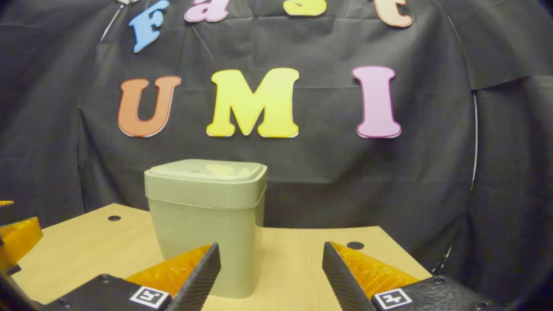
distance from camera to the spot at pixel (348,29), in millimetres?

693 millimetres.

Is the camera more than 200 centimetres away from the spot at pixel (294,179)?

Nope.

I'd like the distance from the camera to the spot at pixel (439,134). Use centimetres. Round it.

63 centimetres.

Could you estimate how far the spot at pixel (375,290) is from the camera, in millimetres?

76 millimetres.

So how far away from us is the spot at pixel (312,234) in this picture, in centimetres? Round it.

69 centimetres.

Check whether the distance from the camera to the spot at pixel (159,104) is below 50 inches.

Yep.

